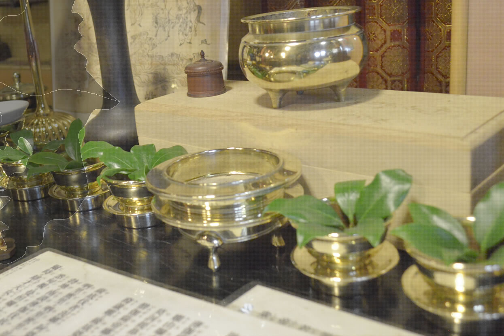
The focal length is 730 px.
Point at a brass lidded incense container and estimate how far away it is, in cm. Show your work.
Position in the image: (223, 194)
Edge pixels: (153, 204), (297, 179)
Size in the image = sqrt((297 - 153)^2 + (204 - 179)^2) = 146 px
Real size ≈ 12.4 cm
Depth = focal length * real size / size in the image = 730 * 12.4 / 146 = 62.0 cm
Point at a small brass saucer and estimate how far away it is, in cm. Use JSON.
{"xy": [466, 309], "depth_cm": 50.5}
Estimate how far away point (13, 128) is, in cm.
78.0
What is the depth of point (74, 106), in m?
0.973
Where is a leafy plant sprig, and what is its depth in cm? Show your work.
Position in the image: (351, 205)
Edge pixels: (264, 210), (408, 193)
Size in the image = sqrt((408 - 264)^2 + (210 - 193)^2) = 145 px
Real size ≈ 11.0 cm
Depth = focal length * real size / size in the image = 730 * 11.0 / 145 = 55.4 cm
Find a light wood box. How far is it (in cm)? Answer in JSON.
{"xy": [359, 137], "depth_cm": 61.4}
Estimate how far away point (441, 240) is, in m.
0.511
